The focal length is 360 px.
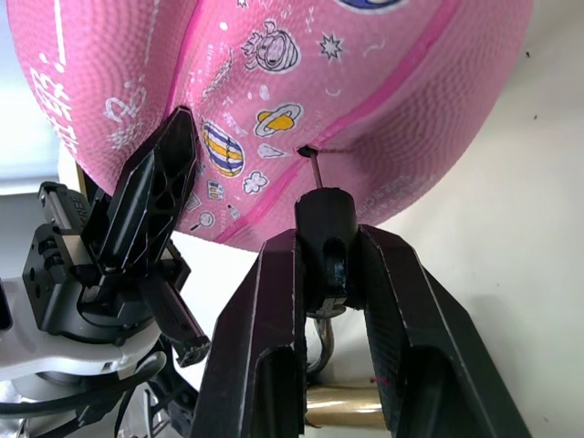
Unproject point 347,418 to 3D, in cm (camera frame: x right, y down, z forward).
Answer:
(3.6, 12.8, 22.4)

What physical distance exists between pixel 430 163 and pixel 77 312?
5.50 inches

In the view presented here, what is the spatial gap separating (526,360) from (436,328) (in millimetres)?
117

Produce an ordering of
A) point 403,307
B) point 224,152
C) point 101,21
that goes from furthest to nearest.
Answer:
point 224,152 > point 101,21 > point 403,307

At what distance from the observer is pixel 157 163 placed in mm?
119

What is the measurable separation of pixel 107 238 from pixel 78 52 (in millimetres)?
68

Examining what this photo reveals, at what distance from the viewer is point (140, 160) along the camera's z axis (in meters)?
0.119

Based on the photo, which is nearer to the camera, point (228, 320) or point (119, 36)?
point (228, 320)

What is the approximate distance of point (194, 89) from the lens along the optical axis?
0.106 metres

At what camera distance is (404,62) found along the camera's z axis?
76mm

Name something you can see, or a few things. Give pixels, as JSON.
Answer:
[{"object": "needle", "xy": [312, 165]}]

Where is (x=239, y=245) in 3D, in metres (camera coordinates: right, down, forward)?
(-0.022, 0.012, 0.155)

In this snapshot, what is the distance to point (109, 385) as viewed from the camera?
16.9 centimetres

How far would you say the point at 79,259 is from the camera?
5.42 inches

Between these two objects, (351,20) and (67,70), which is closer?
(351,20)

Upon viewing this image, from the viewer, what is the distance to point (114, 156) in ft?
0.392

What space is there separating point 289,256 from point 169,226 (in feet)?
0.249

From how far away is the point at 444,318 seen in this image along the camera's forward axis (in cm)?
6.4
